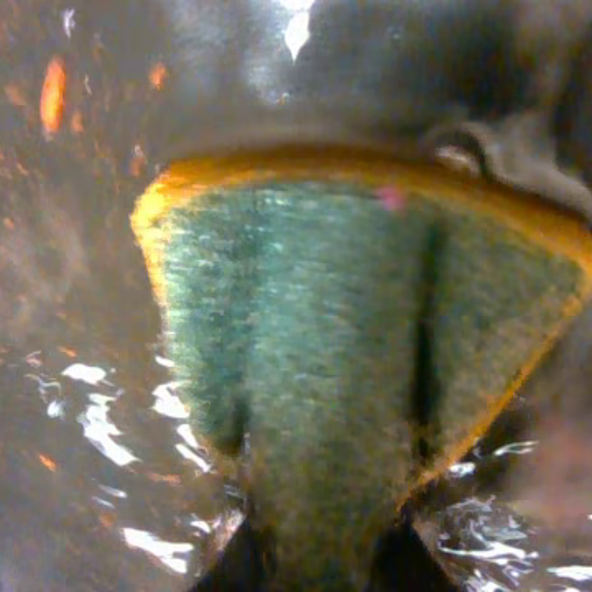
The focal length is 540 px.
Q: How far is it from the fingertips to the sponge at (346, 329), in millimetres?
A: Around 37 millimetres.
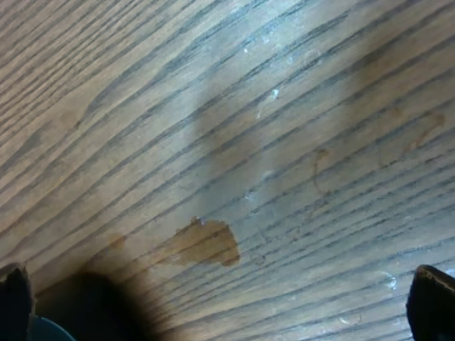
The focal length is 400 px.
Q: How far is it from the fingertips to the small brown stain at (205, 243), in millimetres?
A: Around 94 millimetres.
